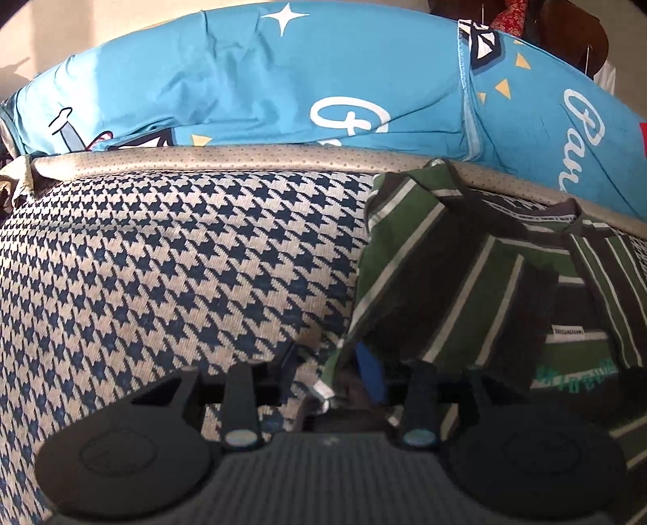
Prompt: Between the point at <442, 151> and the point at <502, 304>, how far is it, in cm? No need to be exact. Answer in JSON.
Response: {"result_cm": 18}

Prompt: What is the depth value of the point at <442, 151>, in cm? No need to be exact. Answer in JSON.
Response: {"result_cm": 28}

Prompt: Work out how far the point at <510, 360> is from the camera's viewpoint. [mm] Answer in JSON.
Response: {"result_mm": 155}

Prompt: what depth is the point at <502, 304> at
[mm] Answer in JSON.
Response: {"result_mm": 177}

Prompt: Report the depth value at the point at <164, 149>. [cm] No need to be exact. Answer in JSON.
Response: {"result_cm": 27}

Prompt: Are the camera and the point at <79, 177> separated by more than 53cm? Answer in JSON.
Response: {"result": false}

